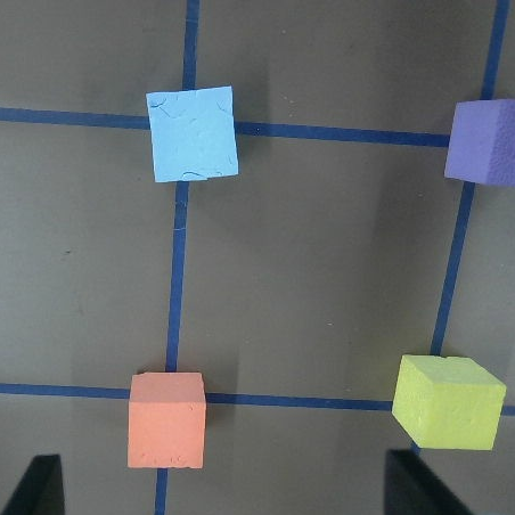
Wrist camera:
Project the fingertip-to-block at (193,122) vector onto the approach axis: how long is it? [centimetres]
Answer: 21.9cm
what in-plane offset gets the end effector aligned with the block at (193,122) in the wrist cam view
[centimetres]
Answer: Left: 0.4cm, up: 13.8cm
